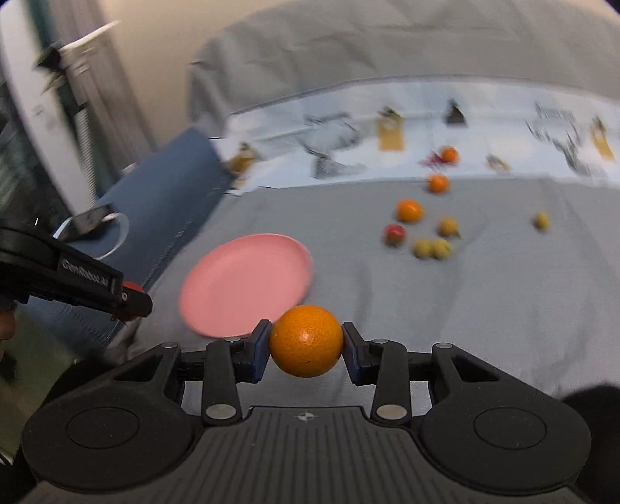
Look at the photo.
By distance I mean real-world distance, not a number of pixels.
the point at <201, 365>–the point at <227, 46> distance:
80.1 cm.
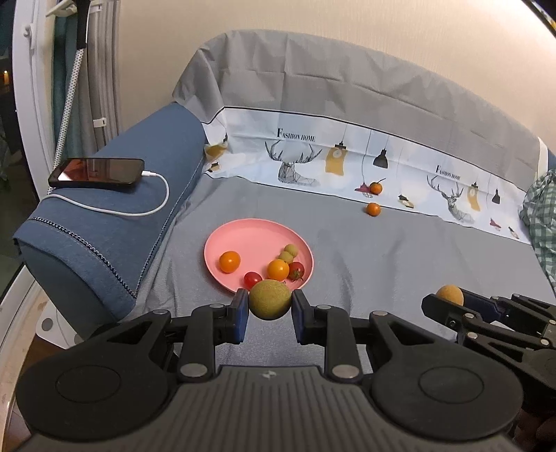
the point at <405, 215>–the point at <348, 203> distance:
18.6 cm.
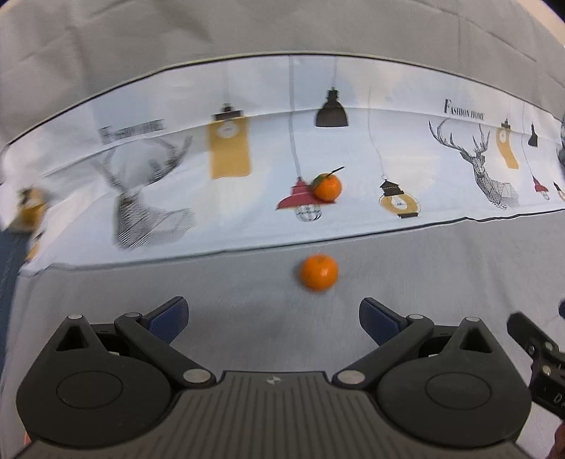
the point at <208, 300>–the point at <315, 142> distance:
28.4 cm.
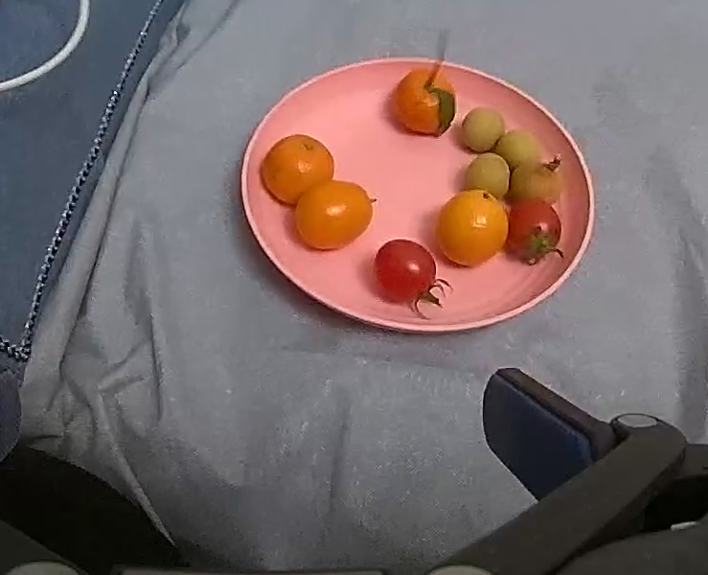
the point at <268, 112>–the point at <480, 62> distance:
16.0 cm.
